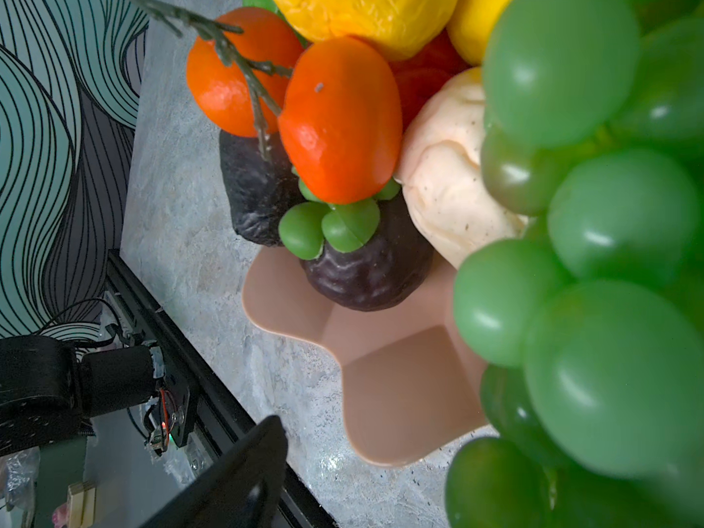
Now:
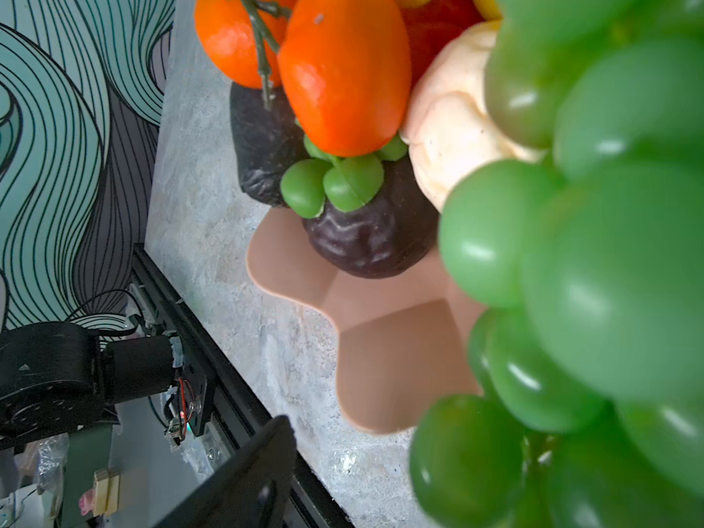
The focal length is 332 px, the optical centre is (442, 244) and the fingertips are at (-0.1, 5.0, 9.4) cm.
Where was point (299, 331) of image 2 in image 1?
[284, 341]
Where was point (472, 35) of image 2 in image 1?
[459, 88]
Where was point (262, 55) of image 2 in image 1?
[257, 111]
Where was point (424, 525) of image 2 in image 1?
out of view
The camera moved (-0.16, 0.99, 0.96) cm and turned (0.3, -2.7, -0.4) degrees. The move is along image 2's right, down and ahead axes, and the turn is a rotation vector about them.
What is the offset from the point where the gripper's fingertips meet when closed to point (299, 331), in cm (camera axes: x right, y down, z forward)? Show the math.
In image 1: (284, 341)
Lens distortion: small
Corrected for the turn = (284, 341) rotated by (-0.3, 2.7, 0.4) degrees = (302, 340)
Shift in y = 340 - 331 = 9 px, too small to triangulate
Estimated depth ≈ 26.2 cm
Right of the camera ≈ -11.4 cm
Down from the camera ≈ 6.5 cm
Offset = (right, down, depth) - fingertips = (-11.4, 6.5, 26.2) - (-0.1, 5.0, 9.4) = (-11.3, 1.5, 16.8) cm
Between the fingers? no
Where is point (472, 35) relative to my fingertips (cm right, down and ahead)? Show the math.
In image 1: (459, 88)
Lens distortion: small
Corrected for the turn = (459, 88) rotated by (-0.3, 2.7, 0.4) degrees = (476, 90)
Shift in y = 90 - 35 = 55 px
Pixels from centre = 90 - 244 = -154 px
Depth = (focal length * move down - pixels from centre * move ahead) / shift = (332 * 0.99 - (-154) * 0.96) / 55 = (328.68 - (-147.84)) / 55 = 476.52 / 55 = 8.7 cm
Right of the camera ≈ 0.8 cm
Down from the camera ≈ -5.1 cm
Offset = (right, down, depth) - fingertips = (0.8, -5.1, 8.7) - (-0.1, 5.0, 9.4) = (0.9, -10.1, -0.7) cm
Between the fingers? no
